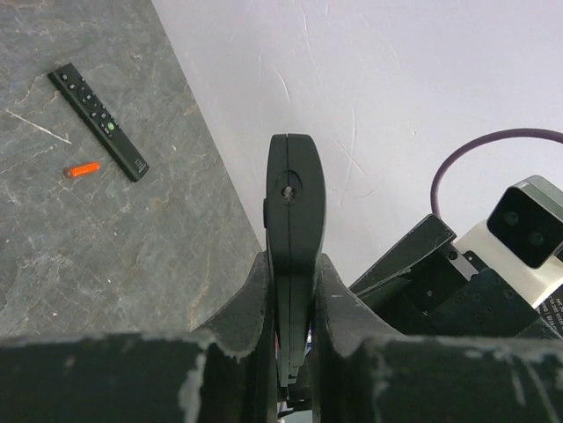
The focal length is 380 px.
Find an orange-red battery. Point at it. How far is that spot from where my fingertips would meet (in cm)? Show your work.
Where the fingertips would meet: at (296, 260), depth ≈ 14.9 cm
Orange-red battery: at (83, 169), depth ≈ 41.3 cm
Ahead = object depth − fingertip depth = 41.3 − 14.9 = 26.4 cm
Right of the fingertips ≈ -23.7 cm
Down from the fingertips ≈ -6.6 cm
Total distance = √(ahead² + right² + down²) = √(26.4² + (-23.7)² + (-6.6)²) = 36.1 cm
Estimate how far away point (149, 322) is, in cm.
44.6
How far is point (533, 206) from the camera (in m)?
0.215
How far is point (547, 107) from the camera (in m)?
0.660
